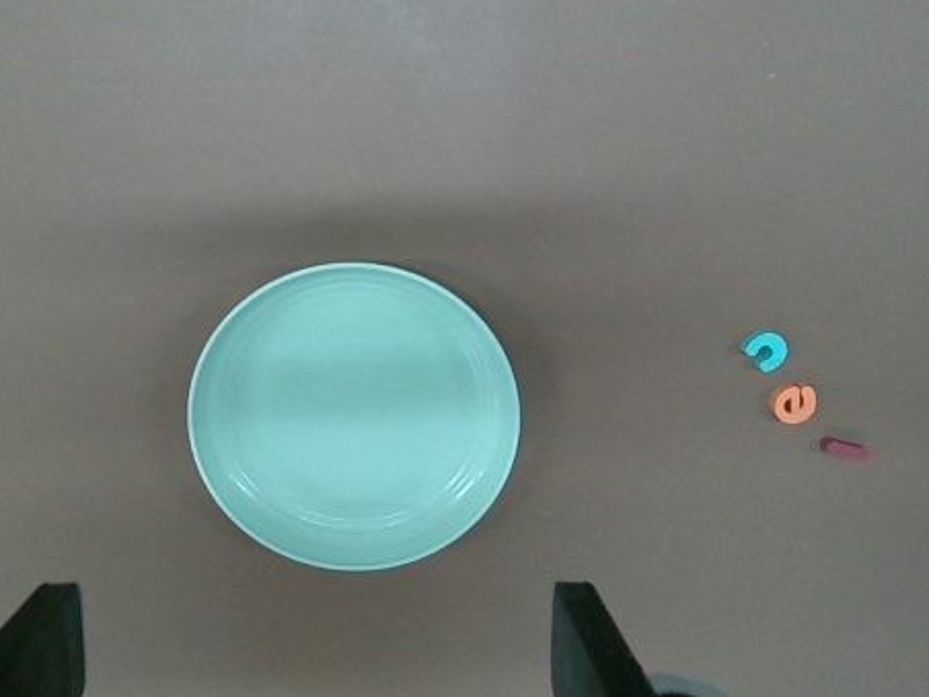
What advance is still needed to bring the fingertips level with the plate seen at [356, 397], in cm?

32.5

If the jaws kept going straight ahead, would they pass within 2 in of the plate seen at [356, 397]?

Yes.

